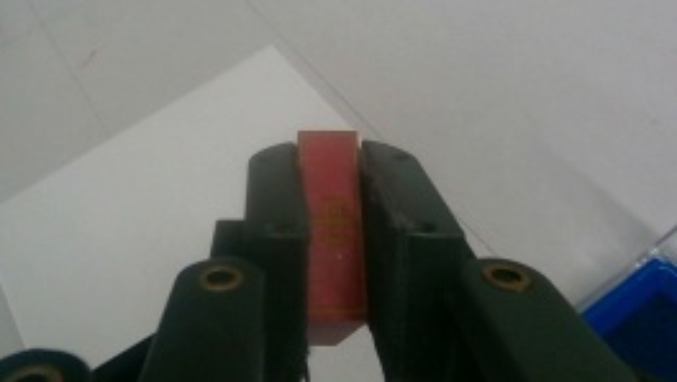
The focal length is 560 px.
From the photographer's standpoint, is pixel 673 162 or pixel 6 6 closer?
pixel 673 162

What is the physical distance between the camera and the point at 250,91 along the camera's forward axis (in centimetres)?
24.3

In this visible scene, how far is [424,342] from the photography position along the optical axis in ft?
0.261

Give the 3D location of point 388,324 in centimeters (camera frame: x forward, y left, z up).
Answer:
(8.1, -0.7, -1.9)

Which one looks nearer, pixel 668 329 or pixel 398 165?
pixel 398 165

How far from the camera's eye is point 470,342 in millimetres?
69

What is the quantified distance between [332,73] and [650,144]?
5.01 inches

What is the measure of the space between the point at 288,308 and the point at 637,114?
200 millimetres

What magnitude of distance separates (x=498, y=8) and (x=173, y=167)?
0.539 feet

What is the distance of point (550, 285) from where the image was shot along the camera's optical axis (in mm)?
74

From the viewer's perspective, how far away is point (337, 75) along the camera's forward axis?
245 mm

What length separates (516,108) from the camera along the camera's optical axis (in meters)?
0.233

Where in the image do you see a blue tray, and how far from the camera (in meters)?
[668, 319], 0.176 meters

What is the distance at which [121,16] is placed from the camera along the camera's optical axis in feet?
0.884

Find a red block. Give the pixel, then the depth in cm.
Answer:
(332, 229), 9.6 cm

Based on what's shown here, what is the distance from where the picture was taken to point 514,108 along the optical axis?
233mm

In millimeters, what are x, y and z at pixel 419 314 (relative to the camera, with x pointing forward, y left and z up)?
(79, -11, -17)

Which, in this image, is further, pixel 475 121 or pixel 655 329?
pixel 475 121

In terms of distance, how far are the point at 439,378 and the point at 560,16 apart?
222 mm
